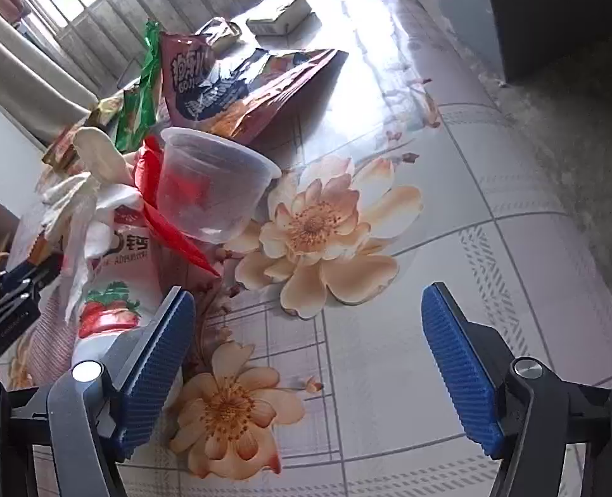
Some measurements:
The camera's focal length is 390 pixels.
How far are the spot at <355, 375> and the spot at <358, 303> from each other? Answer in millimeters. Return JSON.
Answer:
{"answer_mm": 37}
ok so the spot at <118, 39> and the strawberry-print bottle, which one is further away from the camera in this shot
Return JSON.
Answer:
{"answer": "spot at <118, 39>"}
depth from camera for the spot at <502, 325>
Answer in millimeters. Return JSON.
Answer:
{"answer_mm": 154}
The red-brown snack bag — depth? Answer in millimeters. Return JSON.
Answer:
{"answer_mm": 366}
